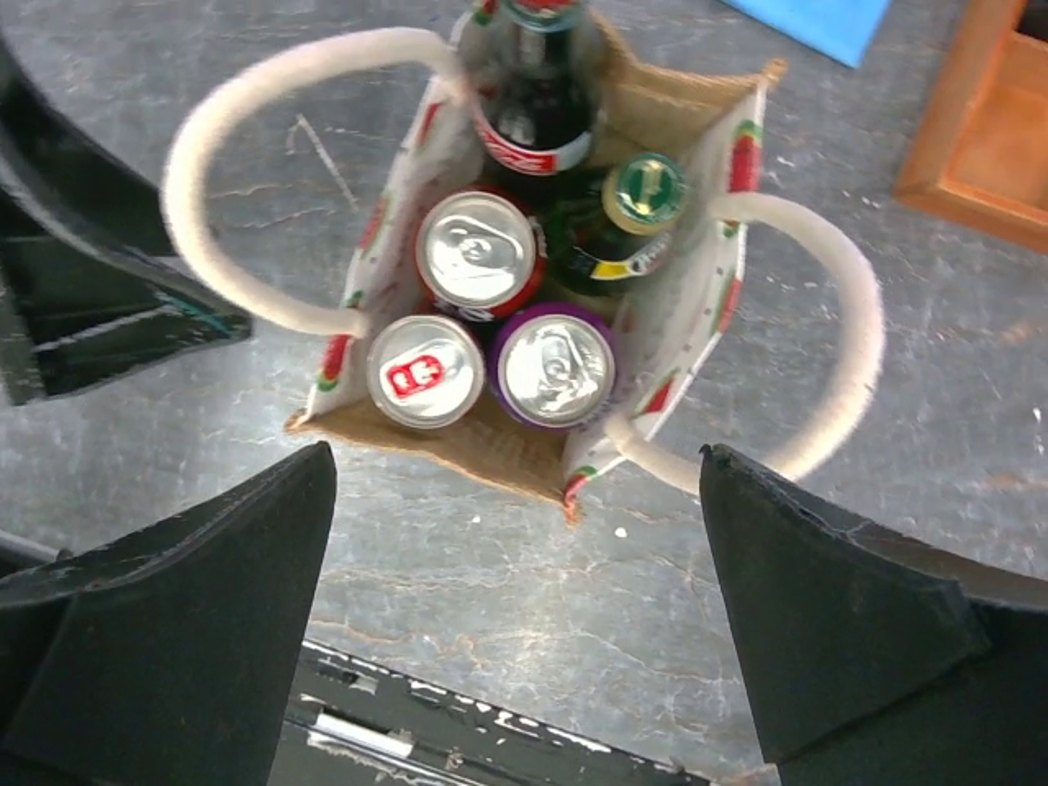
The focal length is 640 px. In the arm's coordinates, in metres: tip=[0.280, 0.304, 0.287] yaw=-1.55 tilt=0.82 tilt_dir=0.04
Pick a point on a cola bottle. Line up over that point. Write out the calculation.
Cola bottle: pixel (533, 99)
Going straight down, the gripper lands at: (526, 406)
Error right in the image: about 0.004 m
Error up in the image: about 0.122 m
Image right, in the arm's axes = (cos(yaw), sin(yaw)) = (cos(-1.55), sin(-1.55)) = (0.021, -1.000)
Image up, in the arm's axes = (-sin(yaw), cos(yaw)) = (1.000, 0.021)
Move = error right * image right + error up * image up = 0.004 * (0.021, -1.000) + 0.122 * (1.000, 0.021) = (0.122, -0.001) m
Goal = tip + move = (0.280, 0.304) + (0.122, -0.001) = (0.402, 0.303) m
Distance to move = sqrt(0.122^2 + (-0.001)^2) = 0.122 m
Already lined up (within 0.02 m)? 0.122 >= 0.02, so no
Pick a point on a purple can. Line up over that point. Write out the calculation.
Purple can: pixel (554, 364)
Going straight down, the gripper lands at: (526, 406)
Error right in the image: about 0.013 m
Error up in the image: about 0.021 m
Image right, in the arm's axes = (cos(yaw), sin(yaw)) = (cos(-1.55), sin(-1.55)) = (0.021, -1.000)
Image up, in the arm's axes = (-sin(yaw), cos(yaw)) = (1.000, 0.021)
Move = error right * image right + error up * image up = 0.013 * (0.021, -1.000) + 0.021 * (1.000, 0.021) = (0.021, -0.013) m
Goal = tip + move = (0.280, 0.304) + (0.021, -0.013) = (0.301, 0.291) m
Distance to move = sqrt(0.021^2 + (-0.013)^2) = 0.025 m
Already lined up (within 0.02 m)? 0.025 >= 0.02, so no
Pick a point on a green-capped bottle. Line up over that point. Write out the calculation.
Green-capped bottle: pixel (639, 194)
Going straight down, the gripper lands at: (526, 406)
Error right in the image: about 0.042 m
Error up in the image: about 0.082 m
Image right, in the arm's axes = (cos(yaw), sin(yaw)) = (cos(-1.55), sin(-1.55)) = (0.021, -1.000)
Image up, in the arm's axes = (-sin(yaw), cos(yaw)) = (1.000, 0.021)
Move = error right * image right + error up * image up = 0.042 * (0.021, -1.000) + 0.082 * (1.000, 0.021) = (0.083, -0.040) m
Goal = tip + move = (0.280, 0.304) + (0.083, -0.040) = (0.363, 0.264) m
Distance to move = sqrt(0.083^2 + (-0.040)^2) = 0.092 m
Already lined up (within 0.02 m)? 0.092 >= 0.02, so no
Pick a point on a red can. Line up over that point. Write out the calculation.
Red can: pixel (480, 248)
Going straight down, the gripper lands at: (526, 406)
Error right in the image: about -0.021 m
Error up in the image: about 0.074 m
Image right, in the arm's axes = (cos(yaw), sin(yaw)) = (cos(-1.55), sin(-1.55)) = (0.021, -1.000)
Image up, in the arm's axes = (-sin(yaw), cos(yaw)) = (1.000, 0.021)
Move = error right * image right + error up * image up = -0.021 * (0.021, -1.000) + 0.074 * (1.000, 0.021) = (0.074, 0.023) m
Goal = tip + move = (0.280, 0.304) + (0.074, 0.023) = (0.354, 0.327) m
Distance to move = sqrt(0.074^2 + 0.023^2) = 0.077 m
Already lined up (within 0.02 m)? 0.077 >= 0.02, so no
